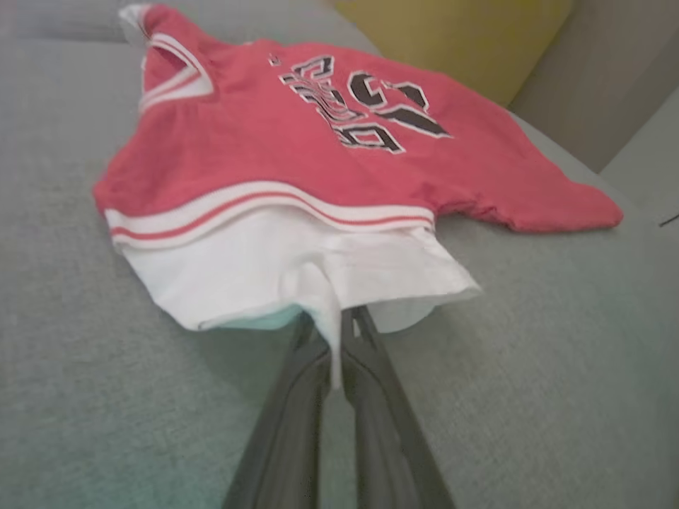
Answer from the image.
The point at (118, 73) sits 0.227 metres from the camera.
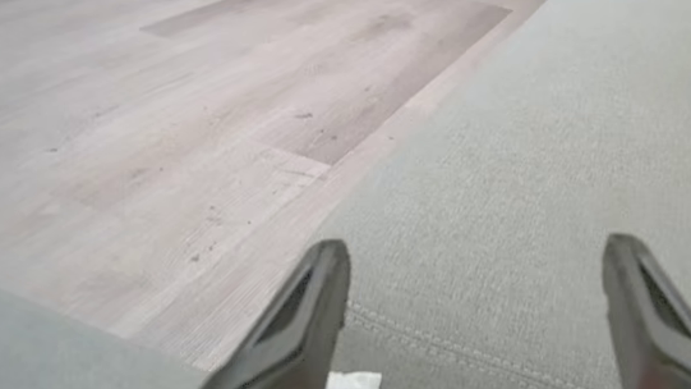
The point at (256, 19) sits 1.820 metres from the camera.
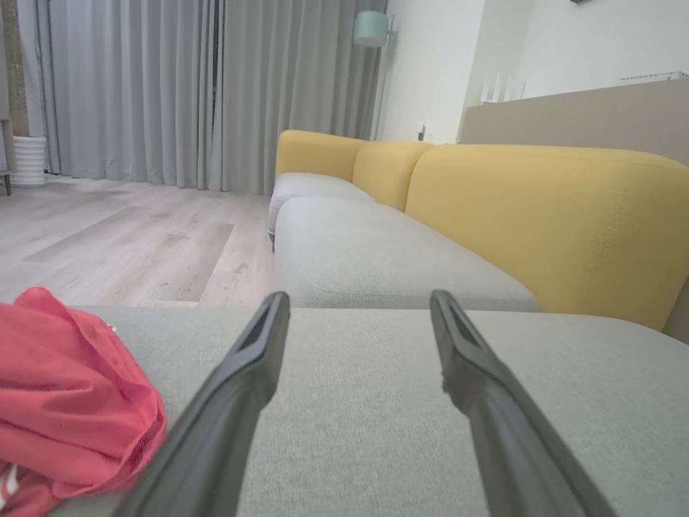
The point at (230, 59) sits 3.257 metres from the camera.
